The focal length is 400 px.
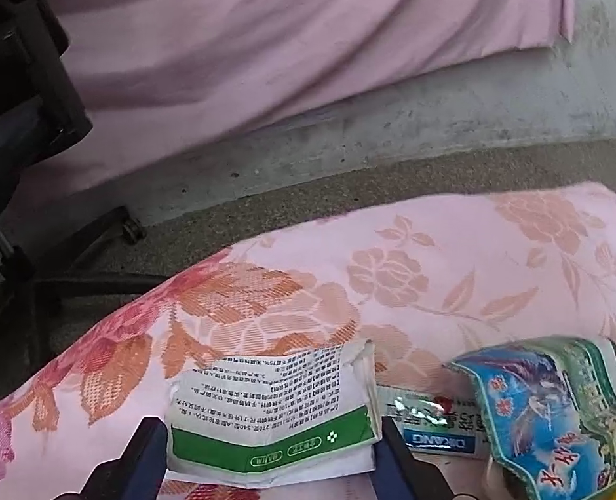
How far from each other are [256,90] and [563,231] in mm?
727

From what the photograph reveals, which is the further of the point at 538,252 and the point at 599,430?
the point at 538,252

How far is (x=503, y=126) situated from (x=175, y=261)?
3.346 ft

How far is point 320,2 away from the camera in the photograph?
0.71m

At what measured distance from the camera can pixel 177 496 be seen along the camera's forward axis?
98mm

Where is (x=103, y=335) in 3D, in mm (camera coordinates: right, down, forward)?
(-89, 35, 156)

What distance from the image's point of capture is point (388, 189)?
102.2cm

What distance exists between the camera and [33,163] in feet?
1.39

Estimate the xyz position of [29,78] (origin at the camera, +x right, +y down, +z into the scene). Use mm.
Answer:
(-326, -231, 378)

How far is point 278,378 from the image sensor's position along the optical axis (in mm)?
114

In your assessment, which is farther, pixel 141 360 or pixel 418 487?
pixel 141 360

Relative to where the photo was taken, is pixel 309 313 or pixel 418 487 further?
pixel 309 313

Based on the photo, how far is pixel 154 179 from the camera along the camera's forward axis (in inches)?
36.65

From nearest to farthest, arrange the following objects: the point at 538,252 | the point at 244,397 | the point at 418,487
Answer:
the point at 418,487
the point at 244,397
the point at 538,252

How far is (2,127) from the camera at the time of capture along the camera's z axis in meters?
0.39

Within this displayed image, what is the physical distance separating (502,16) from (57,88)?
962mm

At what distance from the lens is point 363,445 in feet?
0.30

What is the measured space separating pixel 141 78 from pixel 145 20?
122 millimetres

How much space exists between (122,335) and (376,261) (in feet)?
0.36

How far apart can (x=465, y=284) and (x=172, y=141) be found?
2.533 ft

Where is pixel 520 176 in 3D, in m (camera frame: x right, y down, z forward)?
(0.614, -0.234, 1.040)

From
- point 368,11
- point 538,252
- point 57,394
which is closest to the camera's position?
point 57,394

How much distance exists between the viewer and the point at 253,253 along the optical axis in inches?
7.02
